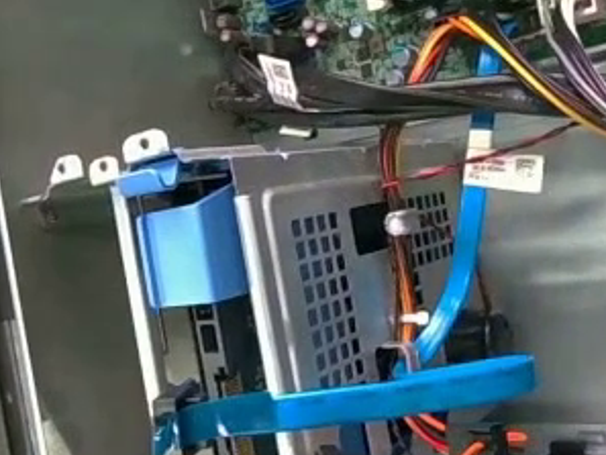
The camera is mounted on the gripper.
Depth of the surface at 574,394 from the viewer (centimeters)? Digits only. 32.3
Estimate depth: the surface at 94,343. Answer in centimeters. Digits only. 28.4
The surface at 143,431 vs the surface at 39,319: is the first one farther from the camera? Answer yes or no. yes
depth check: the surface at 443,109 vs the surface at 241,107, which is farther surface at 241,107
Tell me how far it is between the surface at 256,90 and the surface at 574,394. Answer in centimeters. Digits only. 17.1
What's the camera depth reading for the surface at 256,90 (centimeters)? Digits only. 29.2
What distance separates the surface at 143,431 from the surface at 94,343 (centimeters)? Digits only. 3.9
